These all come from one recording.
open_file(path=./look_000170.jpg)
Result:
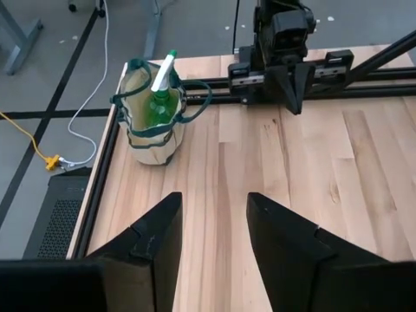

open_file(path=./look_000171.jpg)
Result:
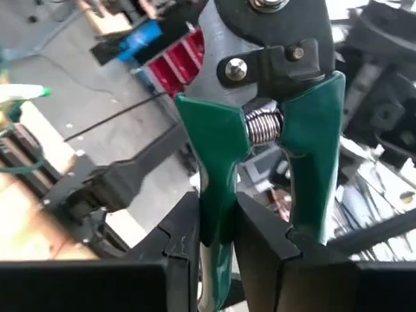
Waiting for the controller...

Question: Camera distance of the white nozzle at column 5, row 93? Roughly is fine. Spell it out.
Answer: thirty-six centimetres

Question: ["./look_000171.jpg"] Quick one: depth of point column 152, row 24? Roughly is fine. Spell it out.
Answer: three hundred forty centimetres

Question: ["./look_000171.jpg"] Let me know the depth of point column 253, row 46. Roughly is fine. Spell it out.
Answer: nine centimetres

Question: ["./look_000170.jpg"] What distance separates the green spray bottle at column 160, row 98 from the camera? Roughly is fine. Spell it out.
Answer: fifty-eight centimetres

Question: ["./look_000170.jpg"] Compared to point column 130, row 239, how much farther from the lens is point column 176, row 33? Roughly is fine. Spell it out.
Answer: two hundred twenty-six centimetres

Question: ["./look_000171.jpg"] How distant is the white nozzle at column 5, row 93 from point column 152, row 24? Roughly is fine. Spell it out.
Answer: three hundred forty-three centimetres

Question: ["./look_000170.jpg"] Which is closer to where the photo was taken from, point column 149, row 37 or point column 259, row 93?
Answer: point column 259, row 93

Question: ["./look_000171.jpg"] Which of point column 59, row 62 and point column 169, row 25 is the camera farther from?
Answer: point column 169, row 25

